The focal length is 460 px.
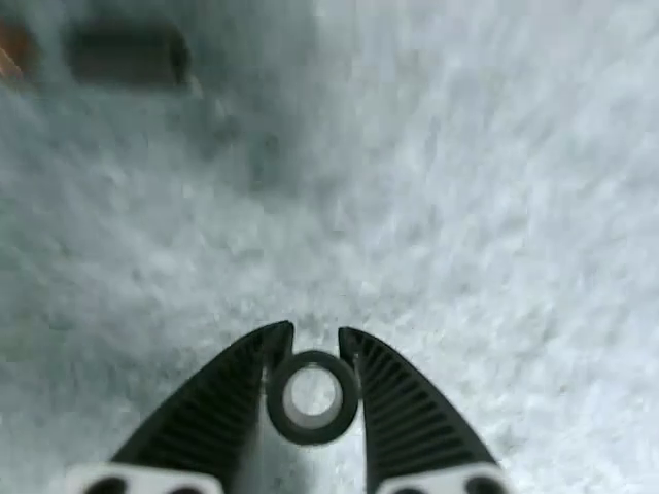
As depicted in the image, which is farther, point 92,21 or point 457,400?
point 457,400

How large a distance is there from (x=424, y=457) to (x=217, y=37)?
151mm

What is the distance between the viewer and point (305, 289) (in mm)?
183

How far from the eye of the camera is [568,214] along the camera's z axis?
179 mm

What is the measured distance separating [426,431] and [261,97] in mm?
128

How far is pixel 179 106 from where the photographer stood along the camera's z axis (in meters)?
0.169

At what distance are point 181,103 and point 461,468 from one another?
149 mm

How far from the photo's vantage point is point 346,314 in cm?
18.5

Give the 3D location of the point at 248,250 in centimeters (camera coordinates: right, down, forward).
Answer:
(-3.6, 0.1, 17.9)

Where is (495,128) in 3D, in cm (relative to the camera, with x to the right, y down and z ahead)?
(5.7, -4.4, 17.1)

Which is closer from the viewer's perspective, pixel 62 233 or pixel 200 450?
pixel 200 450

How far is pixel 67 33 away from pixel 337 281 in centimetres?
13.2

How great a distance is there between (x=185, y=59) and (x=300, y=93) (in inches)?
1.64

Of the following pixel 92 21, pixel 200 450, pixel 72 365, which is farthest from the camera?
pixel 72 365

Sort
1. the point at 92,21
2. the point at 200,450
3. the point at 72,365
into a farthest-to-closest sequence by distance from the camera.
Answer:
the point at 72,365, the point at 92,21, the point at 200,450

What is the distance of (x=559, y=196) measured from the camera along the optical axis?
17.7cm

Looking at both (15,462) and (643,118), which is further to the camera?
(15,462)

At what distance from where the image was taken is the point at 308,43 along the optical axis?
0.546ft

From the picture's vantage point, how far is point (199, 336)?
186 mm

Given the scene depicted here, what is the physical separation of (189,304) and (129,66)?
8.8 cm

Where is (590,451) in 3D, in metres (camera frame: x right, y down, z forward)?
(0.109, 0.089, 0.204)

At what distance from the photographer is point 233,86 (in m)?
0.168

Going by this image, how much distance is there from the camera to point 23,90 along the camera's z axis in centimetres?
16.7
